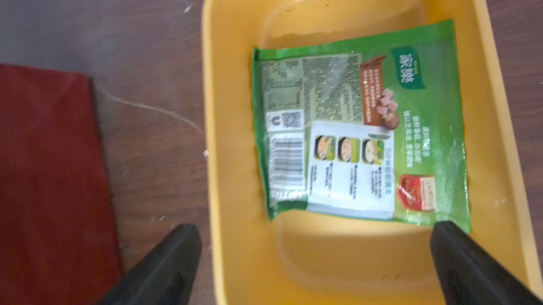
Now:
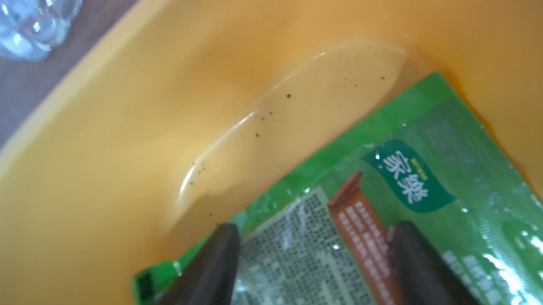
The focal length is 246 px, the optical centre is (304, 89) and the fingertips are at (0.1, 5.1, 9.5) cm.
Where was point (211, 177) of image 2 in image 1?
[294, 17]
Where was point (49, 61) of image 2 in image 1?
out of view
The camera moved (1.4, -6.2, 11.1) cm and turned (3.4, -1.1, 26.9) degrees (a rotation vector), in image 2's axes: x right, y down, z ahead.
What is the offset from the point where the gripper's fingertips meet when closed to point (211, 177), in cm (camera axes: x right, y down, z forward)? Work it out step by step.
Match in image 1: (294, 17)
Lens distortion: small, but non-square pixels can throw off triangulation
Depth ~ 12.0 cm
Right of the camera ~ -4.6 cm
Down from the camera ~ 4.0 cm
From the fingertips = (right, down, depth) - fingertips = (-4.6, 4.0, 12.0) - (0.1, 5.1, 9.5) = (-4.7, -1.1, 2.5) cm
Would the fingertips close on that exact spot? no
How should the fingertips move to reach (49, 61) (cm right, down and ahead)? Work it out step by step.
Match in image 1: out of view, so can't triangulate
Depth ~ 16.0 cm
Right of the camera ~ -16.7 cm
Down from the camera ~ -1.7 cm
From the fingertips = (right, down, depth) - fingertips = (-16.7, -1.7, 16.0) - (0.1, 5.1, 9.5) = (-16.8, -6.8, 6.5) cm
Would the fingertips close on that exact spot? no
